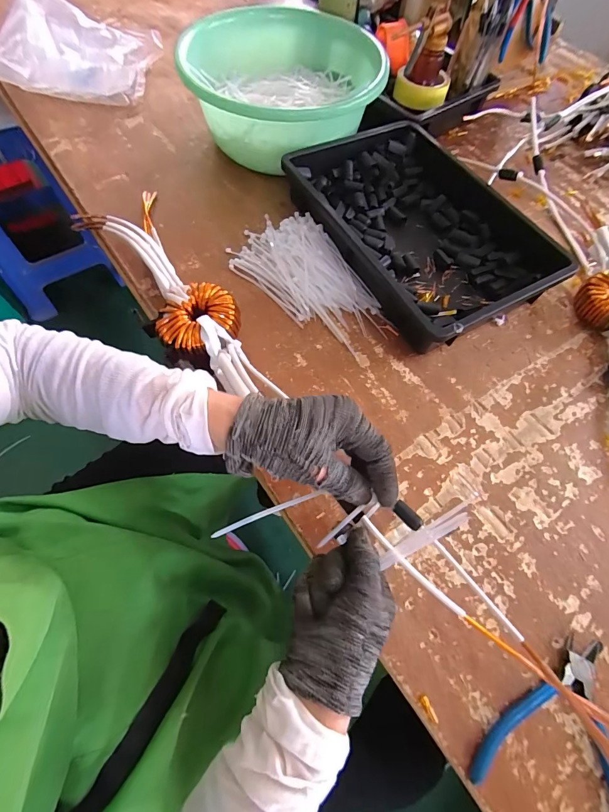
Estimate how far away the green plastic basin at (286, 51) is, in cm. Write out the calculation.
Endpoints: (175, 65), (389, 65)
Real size ≈ 34.9 cm
Size in the image = 389 − 175 = 214 px
Focal length ≈ 360 px
Depth = focal length × real size ÷ size in the image = 360 × 34.9 ÷ 214 = 58.7 cm
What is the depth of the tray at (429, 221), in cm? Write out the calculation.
Endpoints: (282, 159), (576, 269)
Real size ≈ 45.1 cm
Size in the image = √((576 − 282)² + (269 − 159)²) = 314 px
Depth = focal length × real size ÷ size in the image = 360 × 45.1 ÷ 314 = 51.7 cm
